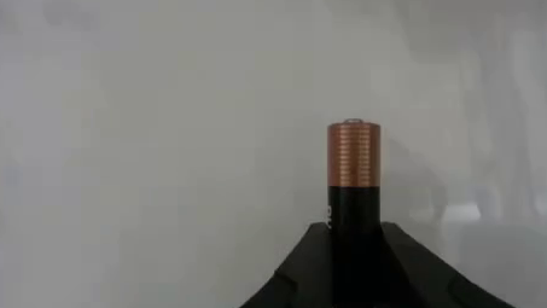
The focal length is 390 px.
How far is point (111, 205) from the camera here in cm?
15.0

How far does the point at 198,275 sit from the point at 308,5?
0.341 feet

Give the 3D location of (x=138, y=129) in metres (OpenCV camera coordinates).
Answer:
(-0.049, -0.009, 0.151)

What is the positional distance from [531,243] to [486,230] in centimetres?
1.5

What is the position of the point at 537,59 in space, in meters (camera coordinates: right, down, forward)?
(0.088, -0.032, 0.122)

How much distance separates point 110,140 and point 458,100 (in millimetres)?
126

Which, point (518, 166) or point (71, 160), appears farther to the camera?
point (71, 160)

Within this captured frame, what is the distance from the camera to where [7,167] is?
161mm

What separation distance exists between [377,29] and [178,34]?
73 millimetres

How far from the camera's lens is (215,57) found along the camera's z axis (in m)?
0.148

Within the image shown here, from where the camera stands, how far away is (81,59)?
0.160m

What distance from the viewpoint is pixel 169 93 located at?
15.0cm

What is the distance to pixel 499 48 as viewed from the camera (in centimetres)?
12.6

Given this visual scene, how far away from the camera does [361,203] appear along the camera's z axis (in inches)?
3.69

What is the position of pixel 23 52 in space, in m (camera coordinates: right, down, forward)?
(-0.097, -0.039, 0.166)

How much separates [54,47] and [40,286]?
0.091m

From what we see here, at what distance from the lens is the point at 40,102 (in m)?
0.161

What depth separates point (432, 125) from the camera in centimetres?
12.8

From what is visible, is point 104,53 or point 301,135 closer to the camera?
point 301,135

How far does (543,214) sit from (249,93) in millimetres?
107
